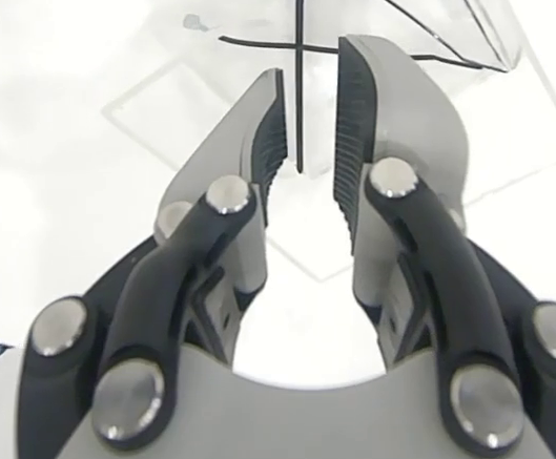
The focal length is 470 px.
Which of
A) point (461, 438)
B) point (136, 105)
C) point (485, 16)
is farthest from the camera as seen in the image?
point (136, 105)

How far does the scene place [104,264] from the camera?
0.23m

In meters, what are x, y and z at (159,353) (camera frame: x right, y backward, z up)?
(-0.015, -0.071, -0.014)

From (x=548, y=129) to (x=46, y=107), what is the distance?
18.8cm

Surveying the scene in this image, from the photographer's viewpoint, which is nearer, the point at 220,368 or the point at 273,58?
the point at 220,368

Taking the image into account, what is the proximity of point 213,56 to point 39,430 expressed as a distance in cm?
10.8

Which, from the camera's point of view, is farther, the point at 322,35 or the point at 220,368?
the point at 322,35

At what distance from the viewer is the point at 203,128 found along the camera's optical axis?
6.71 inches

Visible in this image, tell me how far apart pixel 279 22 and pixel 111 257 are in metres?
0.14

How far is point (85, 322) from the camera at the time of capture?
0.08m

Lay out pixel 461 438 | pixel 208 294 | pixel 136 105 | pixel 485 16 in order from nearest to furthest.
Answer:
pixel 461 438 < pixel 208 294 < pixel 485 16 < pixel 136 105

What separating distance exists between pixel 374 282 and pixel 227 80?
3.62 inches

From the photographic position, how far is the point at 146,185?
0.630 feet

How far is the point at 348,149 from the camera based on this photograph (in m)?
0.10

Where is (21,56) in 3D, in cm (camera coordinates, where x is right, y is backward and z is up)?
(-8.2, -14.4, 5.5)

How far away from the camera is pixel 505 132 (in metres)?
0.18

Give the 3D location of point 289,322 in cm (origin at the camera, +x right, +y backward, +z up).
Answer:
(0.7, -27.6, -4.3)

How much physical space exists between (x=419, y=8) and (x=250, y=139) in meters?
0.08

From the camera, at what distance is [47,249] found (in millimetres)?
219

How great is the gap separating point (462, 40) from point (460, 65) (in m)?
0.01

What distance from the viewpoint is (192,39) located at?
5.56 inches

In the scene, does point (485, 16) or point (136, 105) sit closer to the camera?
point (485, 16)

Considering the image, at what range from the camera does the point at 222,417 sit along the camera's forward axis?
0.07 meters
